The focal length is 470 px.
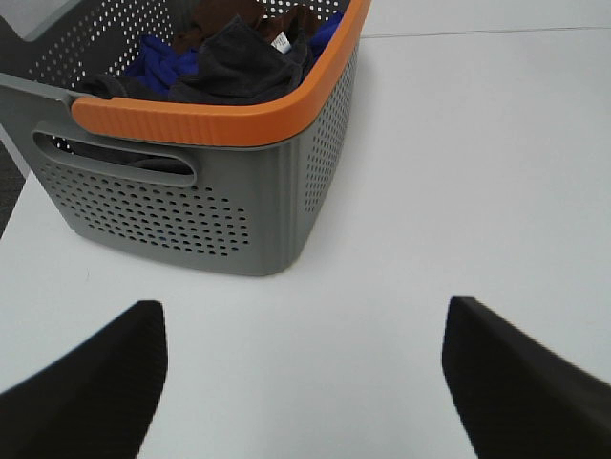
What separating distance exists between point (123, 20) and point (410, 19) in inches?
17.11

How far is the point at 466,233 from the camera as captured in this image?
456 millimetres

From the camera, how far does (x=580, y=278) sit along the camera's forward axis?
1.384 ft

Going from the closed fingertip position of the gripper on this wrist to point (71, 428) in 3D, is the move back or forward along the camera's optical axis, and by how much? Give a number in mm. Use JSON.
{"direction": "back", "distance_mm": 47}

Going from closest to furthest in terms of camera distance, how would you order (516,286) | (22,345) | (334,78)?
1. (334,78)
2. (22,345)
3. (516,286)

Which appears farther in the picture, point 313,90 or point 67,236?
point 67,236

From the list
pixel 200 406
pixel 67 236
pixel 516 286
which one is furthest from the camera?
pixel 67 236

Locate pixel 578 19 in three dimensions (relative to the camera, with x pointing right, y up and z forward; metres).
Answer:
(0.425, 0.292, 0.735)

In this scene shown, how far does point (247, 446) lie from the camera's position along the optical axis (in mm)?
332

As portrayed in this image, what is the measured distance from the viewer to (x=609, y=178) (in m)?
0.504

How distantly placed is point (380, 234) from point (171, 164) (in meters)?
0.217

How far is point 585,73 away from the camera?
0.636m

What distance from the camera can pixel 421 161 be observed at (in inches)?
20.62

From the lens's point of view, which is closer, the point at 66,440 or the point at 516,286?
the point at 66,440

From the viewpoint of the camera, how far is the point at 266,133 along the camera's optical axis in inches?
11.01

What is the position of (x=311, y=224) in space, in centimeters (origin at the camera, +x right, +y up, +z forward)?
(0.8, -1.5, 45.0)

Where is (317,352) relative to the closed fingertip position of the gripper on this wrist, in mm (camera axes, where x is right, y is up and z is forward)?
(11, -83, 257)

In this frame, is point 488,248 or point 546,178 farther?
point 546,178

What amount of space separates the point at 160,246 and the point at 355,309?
0.573 feet

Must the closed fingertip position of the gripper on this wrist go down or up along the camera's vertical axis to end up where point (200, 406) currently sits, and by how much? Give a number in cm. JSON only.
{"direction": "down", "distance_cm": 11.4}

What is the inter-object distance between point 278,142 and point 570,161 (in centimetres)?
38.8

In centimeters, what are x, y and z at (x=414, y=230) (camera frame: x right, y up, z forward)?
(10.8, -2.2, 45.8)

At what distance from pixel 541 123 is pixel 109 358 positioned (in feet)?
1.932

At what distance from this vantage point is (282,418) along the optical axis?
1.129 ft

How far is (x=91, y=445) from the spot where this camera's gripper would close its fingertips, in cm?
5.4

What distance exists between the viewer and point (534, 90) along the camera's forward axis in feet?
2.002

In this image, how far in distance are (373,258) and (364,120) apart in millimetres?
203
